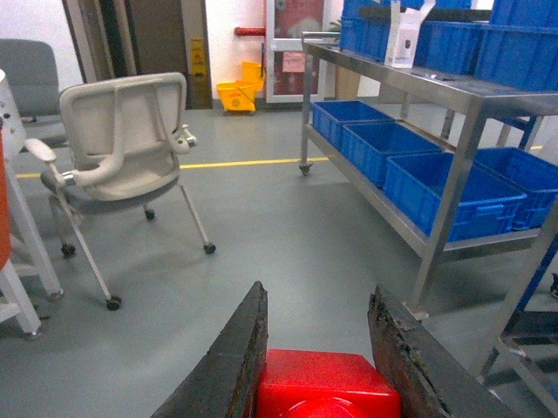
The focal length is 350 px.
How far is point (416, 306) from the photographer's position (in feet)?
4.227

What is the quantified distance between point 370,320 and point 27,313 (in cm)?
151.9

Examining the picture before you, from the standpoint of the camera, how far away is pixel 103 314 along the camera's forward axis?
4.571ft

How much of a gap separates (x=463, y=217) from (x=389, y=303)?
1.207 meters

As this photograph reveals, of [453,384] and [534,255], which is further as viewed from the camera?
[534,255]

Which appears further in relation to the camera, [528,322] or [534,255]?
[528,322]

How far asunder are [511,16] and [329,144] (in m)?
1.035

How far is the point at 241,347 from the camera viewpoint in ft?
0.240

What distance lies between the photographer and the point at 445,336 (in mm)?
1354

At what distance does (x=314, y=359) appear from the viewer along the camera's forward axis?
8.8 centimetres

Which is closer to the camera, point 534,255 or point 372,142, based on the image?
point 534,255

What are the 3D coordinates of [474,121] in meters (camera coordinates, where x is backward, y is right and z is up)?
(-0.927, 0.512, 0.259)

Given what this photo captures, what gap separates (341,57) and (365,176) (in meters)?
0.603

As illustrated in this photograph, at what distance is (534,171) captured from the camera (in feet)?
4.900

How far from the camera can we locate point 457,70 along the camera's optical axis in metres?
1.316

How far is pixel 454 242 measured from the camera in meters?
1.198

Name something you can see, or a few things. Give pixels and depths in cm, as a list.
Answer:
- shelf (461,164): 98.9 cm
- red block (327,385): 7.6 cm

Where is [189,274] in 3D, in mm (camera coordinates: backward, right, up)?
(-1609, -426, -261)
